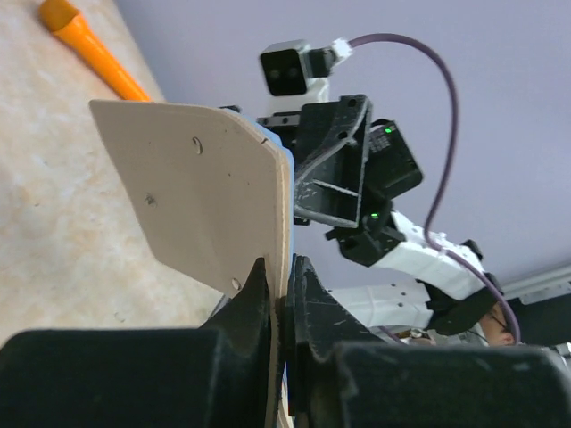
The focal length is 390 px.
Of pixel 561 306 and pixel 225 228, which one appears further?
pixel 561 306

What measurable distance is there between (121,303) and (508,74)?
75.7 centimetres

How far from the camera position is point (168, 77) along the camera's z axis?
0.819m

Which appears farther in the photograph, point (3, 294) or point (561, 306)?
point (561, 306)

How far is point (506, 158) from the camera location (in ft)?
2.492

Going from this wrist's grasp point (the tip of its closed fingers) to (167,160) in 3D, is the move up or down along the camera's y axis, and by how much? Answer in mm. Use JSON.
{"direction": "up", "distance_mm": 44}

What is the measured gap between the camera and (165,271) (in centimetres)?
57.2

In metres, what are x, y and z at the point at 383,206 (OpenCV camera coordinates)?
(0.103, -0.008, 0.409)

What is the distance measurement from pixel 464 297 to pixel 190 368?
1.888 feet

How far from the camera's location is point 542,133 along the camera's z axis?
73.4cm

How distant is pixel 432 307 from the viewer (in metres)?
0.563

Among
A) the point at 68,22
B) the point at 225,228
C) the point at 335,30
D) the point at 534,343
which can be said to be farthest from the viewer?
the point at 534,343

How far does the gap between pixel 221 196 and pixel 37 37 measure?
0.524 meters

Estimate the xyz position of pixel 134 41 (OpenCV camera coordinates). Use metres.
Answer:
(-0.320, -0.365, 0.809)

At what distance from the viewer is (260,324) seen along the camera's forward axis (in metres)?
0.085

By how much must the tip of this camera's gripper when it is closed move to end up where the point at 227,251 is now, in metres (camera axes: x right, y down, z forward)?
(-0.026, -0.003, 0.026)

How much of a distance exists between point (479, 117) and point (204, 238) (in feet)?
2.365

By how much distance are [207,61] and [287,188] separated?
76.3 cm

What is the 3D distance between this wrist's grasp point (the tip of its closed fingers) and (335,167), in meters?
0.155

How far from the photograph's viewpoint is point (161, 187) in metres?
0.192

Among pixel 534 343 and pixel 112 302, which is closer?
pixel 112 302

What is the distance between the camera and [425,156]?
78.2 centimetres

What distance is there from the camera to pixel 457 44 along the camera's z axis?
0.708m

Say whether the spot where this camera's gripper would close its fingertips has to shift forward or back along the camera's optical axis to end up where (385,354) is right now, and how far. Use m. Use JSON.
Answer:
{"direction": "back", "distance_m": 0.115}

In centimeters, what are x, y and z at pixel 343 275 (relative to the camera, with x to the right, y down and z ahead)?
(13.6, 14.5, 90.3)

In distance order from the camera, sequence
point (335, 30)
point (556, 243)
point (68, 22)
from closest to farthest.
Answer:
1. point (68, 22)
2. point (335, 30)
3. point (556, 243)

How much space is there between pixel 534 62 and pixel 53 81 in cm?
79.3
